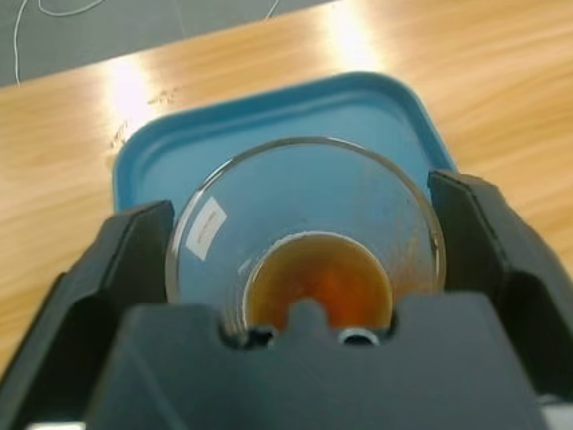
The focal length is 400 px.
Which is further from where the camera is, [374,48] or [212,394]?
[374,48]

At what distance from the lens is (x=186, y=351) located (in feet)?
0.173

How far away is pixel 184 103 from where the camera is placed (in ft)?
0.802

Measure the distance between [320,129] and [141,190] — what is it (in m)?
0.105

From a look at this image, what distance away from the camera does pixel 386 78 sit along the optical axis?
226mm

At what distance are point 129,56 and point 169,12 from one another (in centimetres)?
139.8

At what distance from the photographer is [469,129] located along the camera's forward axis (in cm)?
22.1

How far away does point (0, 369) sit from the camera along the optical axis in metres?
0.182

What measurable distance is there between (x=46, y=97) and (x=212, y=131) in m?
0.117

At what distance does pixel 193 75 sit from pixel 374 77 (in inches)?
4.43

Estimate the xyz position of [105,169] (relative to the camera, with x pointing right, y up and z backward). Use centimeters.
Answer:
(-10.2, 2.6, -22.8)

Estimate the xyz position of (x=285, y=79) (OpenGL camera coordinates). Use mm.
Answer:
(0, 83, -247)

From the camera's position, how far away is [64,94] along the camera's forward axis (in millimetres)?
257

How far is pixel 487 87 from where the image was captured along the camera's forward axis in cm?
23.3

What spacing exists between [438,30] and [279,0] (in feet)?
4.481

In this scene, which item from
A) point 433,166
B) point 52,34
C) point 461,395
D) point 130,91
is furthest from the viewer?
point 52,34

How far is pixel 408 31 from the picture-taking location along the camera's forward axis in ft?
0.847

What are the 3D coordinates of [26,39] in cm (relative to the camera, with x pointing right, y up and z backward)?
(-94.5, 63.7, -147.3)

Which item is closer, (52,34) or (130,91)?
(130,91)

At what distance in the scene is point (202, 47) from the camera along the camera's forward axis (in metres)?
0.265

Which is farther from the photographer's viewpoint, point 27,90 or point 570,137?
point 27,90

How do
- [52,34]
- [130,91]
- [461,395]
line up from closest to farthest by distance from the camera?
1. [461,395]
2. [130,91]
3. [52,34]

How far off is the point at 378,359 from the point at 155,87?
0.244 meters
